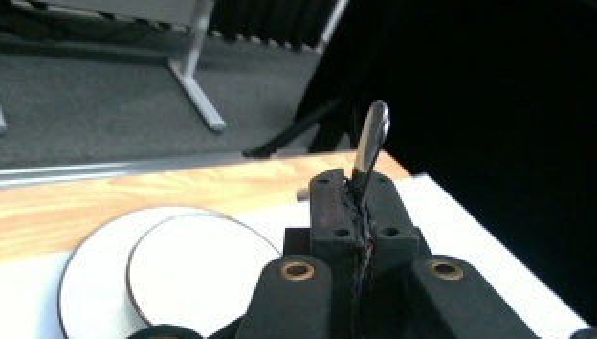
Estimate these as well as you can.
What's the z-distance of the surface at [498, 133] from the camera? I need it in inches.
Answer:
47.4 in
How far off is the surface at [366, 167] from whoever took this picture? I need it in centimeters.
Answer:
9.6 cm
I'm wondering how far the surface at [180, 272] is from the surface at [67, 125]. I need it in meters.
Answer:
1.304 m
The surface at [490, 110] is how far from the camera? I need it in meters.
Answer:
1.234 m
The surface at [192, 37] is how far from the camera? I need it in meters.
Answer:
1.773 m
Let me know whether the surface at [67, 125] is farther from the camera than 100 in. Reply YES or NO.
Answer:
NO
